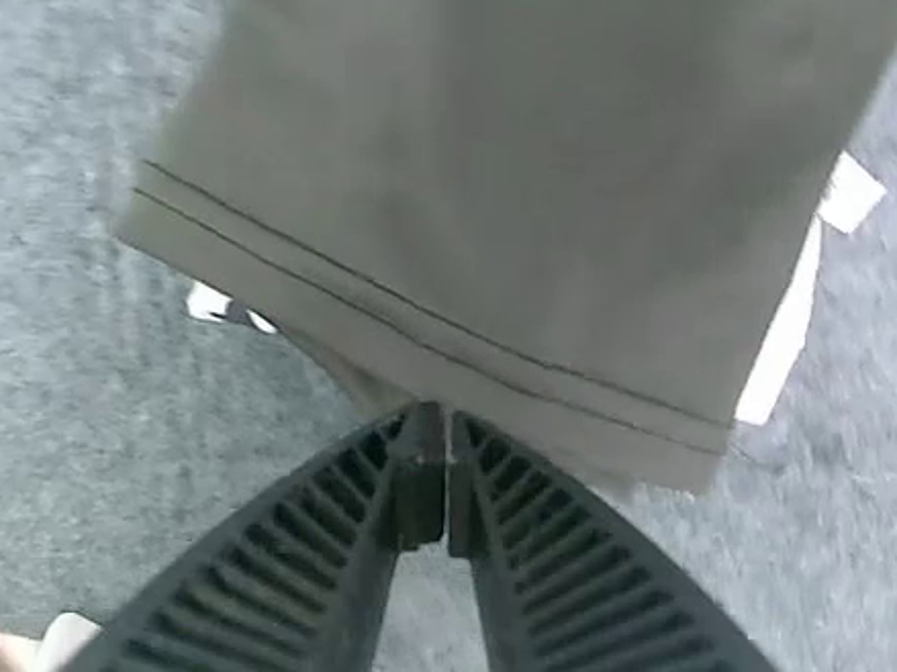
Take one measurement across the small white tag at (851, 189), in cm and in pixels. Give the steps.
Real span ≈ 1.5 cm
Opposite edges: (828, 221), (866, 170)
Apparent span = sqrt((866 - 828)^2 + (221 - 170)^2) = 64 px
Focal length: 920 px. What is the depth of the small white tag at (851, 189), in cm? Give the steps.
Distance = focal length * real span / apparent span = 920 * 1.5 / 64 = 21.6 cm
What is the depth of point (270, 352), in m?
0.259
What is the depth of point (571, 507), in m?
0.110
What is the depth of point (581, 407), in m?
0.218
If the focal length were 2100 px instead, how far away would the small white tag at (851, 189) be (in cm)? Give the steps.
Distance = focal length * real span / apparent span = 2100 * 1.5 / 64 = 49.2 cm
